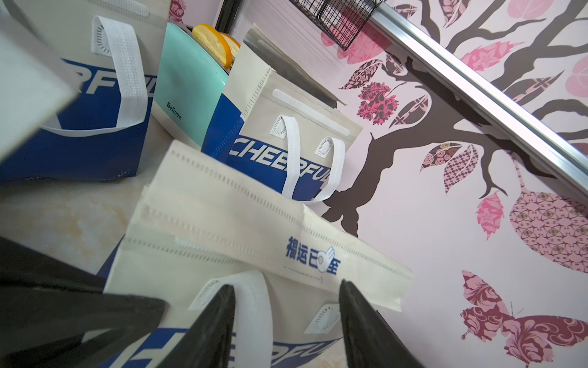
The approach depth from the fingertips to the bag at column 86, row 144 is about 7.6 inches.
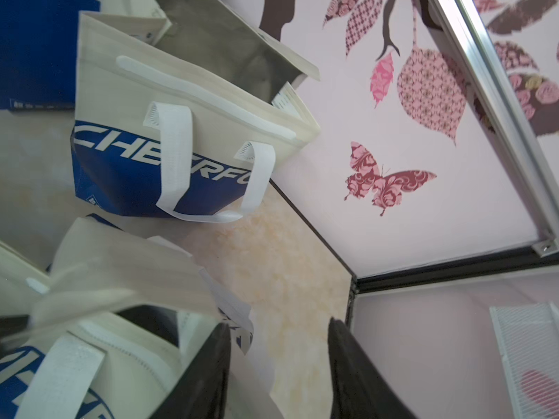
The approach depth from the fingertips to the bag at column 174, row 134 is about 5.1 inches.
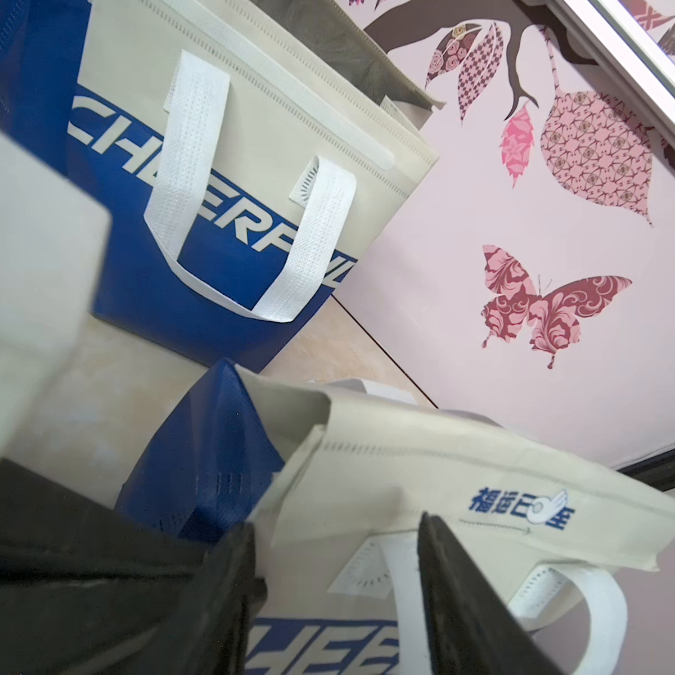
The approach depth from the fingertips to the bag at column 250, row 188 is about 7.8 inches.
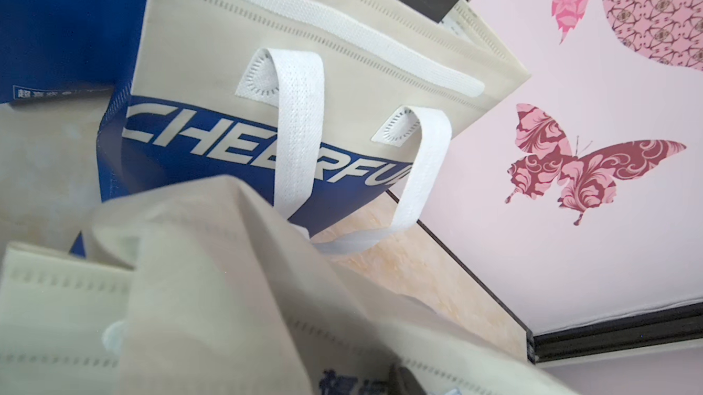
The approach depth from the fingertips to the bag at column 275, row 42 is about 4.1 inches.
